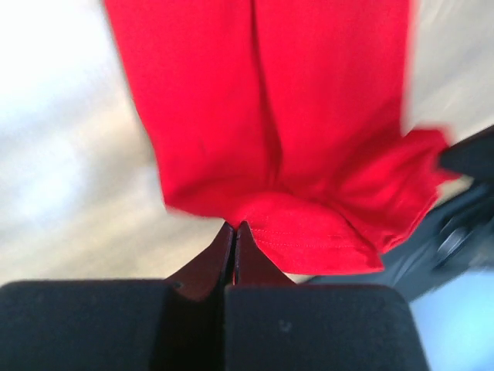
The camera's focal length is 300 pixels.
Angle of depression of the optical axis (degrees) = 59
